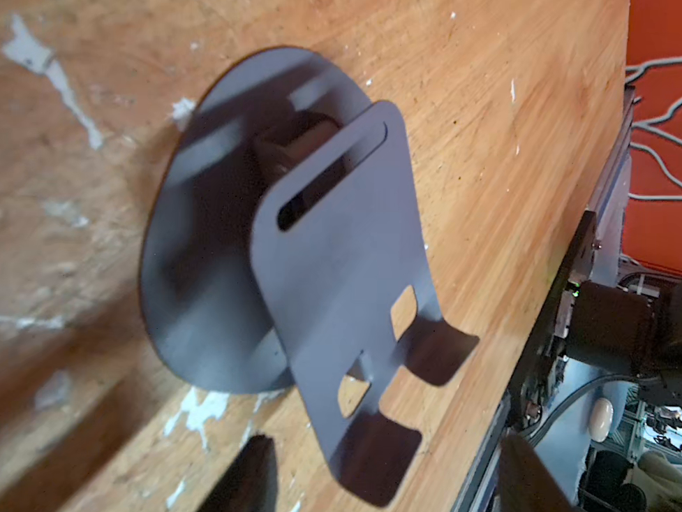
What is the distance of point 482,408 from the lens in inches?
11.27

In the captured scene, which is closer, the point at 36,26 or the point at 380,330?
the point at 36,26

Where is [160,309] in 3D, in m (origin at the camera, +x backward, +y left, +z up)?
(-0.103, 0.036, -0.010)

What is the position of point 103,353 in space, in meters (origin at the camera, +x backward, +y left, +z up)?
(-0.097, 0.044, -0.016)

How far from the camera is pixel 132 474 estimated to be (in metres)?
0.109

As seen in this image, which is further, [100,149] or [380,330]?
[380,330]

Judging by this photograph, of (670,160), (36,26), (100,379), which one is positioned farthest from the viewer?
(670,160)

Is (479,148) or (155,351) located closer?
(155,351)

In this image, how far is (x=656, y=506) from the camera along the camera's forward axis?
7.473ft

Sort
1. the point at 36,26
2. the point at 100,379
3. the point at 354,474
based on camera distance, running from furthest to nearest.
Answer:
the point at 354,474 > the point at 100,379 > the point at 36,26

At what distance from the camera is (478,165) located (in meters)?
0.210

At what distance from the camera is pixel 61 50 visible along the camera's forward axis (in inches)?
3.02

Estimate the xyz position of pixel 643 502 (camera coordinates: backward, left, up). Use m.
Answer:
(-2.258, -1.448, -1.084)

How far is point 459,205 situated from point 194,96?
13.7cm

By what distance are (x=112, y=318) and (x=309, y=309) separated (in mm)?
38

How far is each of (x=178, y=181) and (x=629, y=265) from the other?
764 millimetres

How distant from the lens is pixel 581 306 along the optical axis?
1.226 feet

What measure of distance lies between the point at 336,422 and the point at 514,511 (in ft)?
0.175

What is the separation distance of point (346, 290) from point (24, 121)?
0.072 metres

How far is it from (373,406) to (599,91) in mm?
361

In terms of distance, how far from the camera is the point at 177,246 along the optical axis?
0.334 ft

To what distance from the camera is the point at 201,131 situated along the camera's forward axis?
3.88 inches

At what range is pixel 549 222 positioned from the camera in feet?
1.076
